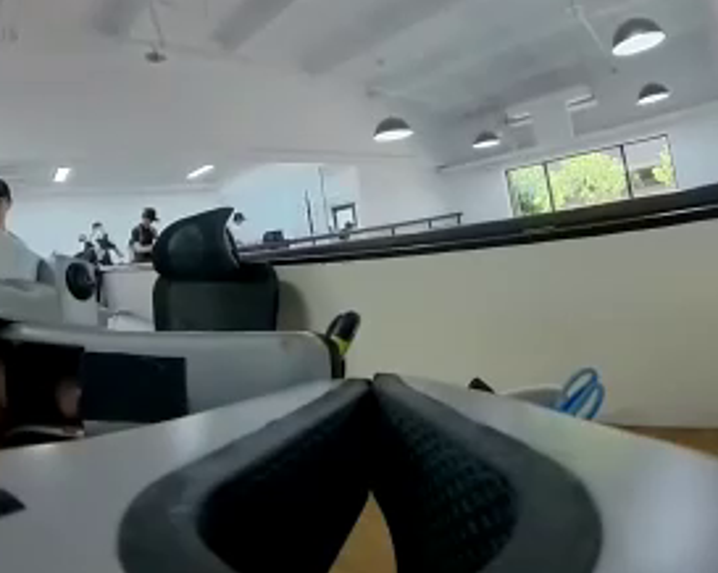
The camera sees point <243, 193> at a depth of 17 ft.
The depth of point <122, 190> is 16 ft.
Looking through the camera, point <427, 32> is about 14 ft away.
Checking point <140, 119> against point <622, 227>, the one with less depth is point <622, 227>.
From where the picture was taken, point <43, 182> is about 14 ft away.
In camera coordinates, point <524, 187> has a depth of 17 ft.
